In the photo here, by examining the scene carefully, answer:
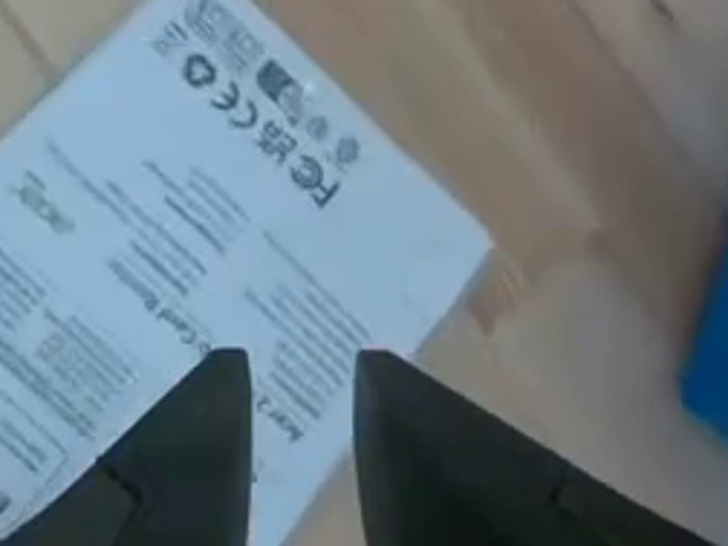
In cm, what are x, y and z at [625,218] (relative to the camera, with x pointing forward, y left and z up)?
(23.6, -6.1, 1.4)

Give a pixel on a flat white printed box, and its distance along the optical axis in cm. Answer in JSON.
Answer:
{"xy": [111, 287], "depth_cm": 15.3}

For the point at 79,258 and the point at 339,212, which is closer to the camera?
the point at 79,258

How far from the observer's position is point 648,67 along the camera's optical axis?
0.249 m

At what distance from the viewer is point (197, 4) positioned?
0.571ft

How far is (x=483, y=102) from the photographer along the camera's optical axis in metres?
0.222

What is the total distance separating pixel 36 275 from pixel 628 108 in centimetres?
15.8

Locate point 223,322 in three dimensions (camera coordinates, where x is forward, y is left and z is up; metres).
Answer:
(0.164, 0.025, -0.009)

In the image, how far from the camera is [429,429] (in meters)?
0.085

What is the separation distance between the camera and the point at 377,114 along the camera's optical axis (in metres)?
0.208

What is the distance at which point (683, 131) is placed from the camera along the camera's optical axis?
250 mm

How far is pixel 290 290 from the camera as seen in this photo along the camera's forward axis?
172 millimetres

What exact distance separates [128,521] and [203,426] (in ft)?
0.060

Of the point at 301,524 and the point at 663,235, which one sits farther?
the point at 663,235

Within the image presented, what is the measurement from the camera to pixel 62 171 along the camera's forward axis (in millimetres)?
153

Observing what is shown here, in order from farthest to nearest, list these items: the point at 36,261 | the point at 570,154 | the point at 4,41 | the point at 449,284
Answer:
the point at 570,154 > the point at 449,284 > the point at 4,41 > the point at 36,261

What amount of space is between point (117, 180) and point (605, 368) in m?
0.122

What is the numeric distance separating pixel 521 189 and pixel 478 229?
0.101ft
